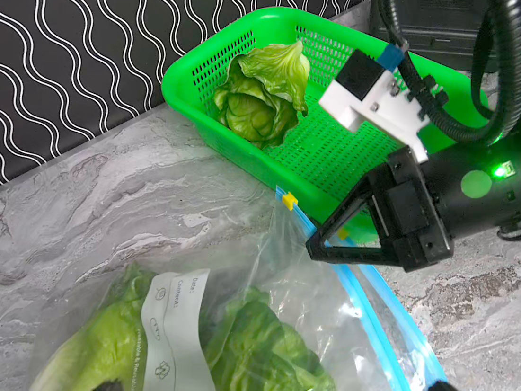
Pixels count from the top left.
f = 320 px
What would you say the width of the cabbage at (260, 98) is? Report lengths in millimeters.
=> It's about 123 mm across.
Checking: how far is the cabbage at (260, 98) from my camera right now? Report lengths in millimeters.
=> Somewhere near 409 mm.
